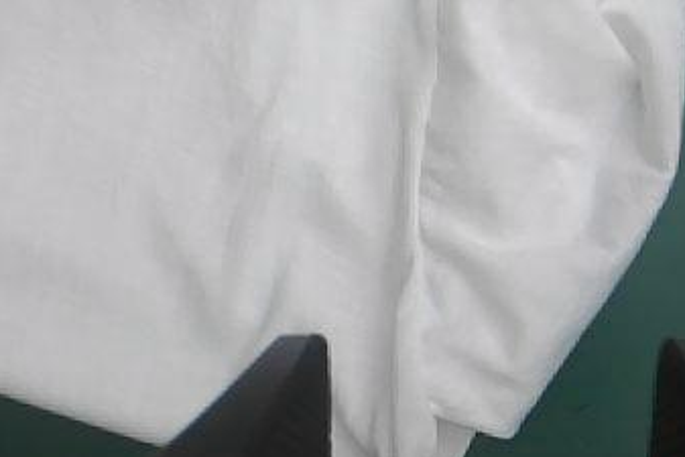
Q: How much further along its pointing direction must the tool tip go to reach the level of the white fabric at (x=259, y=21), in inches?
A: Close to 8.9in.
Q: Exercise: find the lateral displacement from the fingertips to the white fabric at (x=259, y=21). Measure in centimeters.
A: Around 7.6cm to the left.
